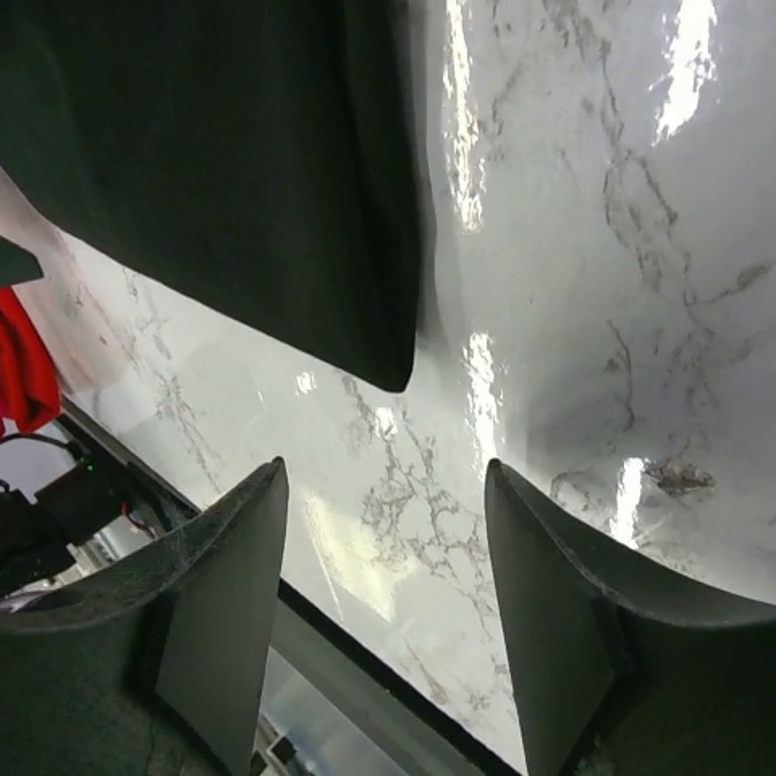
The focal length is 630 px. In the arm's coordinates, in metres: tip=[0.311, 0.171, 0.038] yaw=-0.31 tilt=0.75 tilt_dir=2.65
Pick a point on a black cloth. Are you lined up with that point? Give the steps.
Black cloth: at (222, 144)
Where the gripper would land, going straight down: (457, 416)
Offset right in the picture: about -0.053 m
Offset up in the picture: about 0.063 m
Picture right, in the arm's axes = (cos(yaw), sin(yaw)) = (cos(-0.31), sin(-0.31)) = (0.952, -0.305)
Picture up, in the arm's axes = (-sin(yaw), cos(yaw)) = (0.305, 0.952)
Move = offset right * picture right + offset up * picture up = -0.053 * (0.952, -0.305) + 0.063 * (0.305, 0.952) = (-0.031, 0.076) m
New position = tip + move = (0.311, 0.171) + (-0.031, 0.076) = (0.280, 0.247) m
Distance to move = sqrt((-0.031)^2 + 0.076^2) = 0.082 m
Lined up (within 0.02 m)? 0.082 >= 0.02, so no
